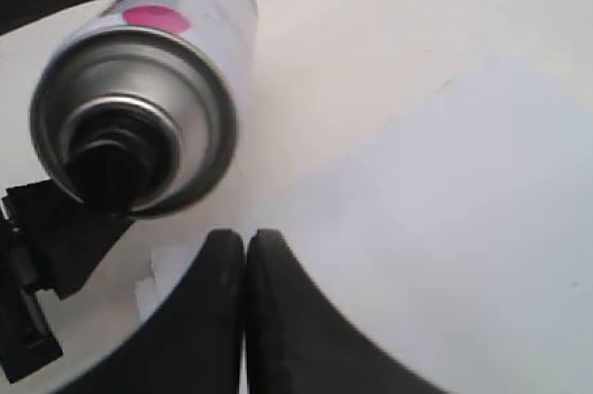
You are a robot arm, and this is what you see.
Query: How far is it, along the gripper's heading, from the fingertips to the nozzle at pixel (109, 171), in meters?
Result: 0.05 m.
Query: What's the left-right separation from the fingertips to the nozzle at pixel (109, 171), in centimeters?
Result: Estimate: 3 cm left.
